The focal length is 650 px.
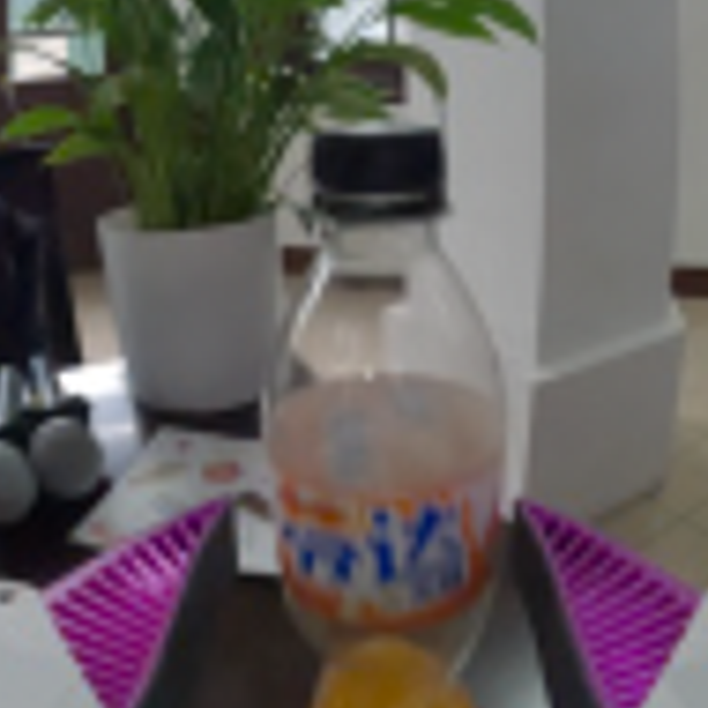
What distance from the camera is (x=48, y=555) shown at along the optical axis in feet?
1.20

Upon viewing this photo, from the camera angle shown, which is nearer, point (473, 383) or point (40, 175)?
point (473, 383)

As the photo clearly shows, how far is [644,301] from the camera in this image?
1.28 meters

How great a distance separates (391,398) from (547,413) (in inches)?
45.01

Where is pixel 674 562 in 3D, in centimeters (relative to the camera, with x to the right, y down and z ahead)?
(67.6, 47.5, 123.2)

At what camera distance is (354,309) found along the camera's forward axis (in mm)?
133

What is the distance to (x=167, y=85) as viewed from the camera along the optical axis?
1.527 feet

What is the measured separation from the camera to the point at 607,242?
3.843 feet

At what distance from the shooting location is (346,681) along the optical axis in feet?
0.57

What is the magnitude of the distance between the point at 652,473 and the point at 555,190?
2.651ft

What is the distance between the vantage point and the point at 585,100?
1038 millimetres

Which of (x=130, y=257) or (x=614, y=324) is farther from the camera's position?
(x=614, y=324)

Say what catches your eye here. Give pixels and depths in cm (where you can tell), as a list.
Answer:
- clear plastic bottle (391, 376)
- large potted plant (219, 55): 47.6 cm

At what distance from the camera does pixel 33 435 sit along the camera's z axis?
405 millimetres

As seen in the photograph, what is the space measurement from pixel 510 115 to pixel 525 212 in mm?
176

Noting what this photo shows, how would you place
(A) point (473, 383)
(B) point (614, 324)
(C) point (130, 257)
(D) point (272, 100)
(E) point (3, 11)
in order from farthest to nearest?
(E) point (3, 11) → (B) point (614, 324) → (D) point (272, 100) → (C) point (130, 257) → (A) point (473, 383)

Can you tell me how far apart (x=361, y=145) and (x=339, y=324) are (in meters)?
0.04

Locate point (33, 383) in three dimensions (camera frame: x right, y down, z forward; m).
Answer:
(-0.273, 0.034, 0.510)
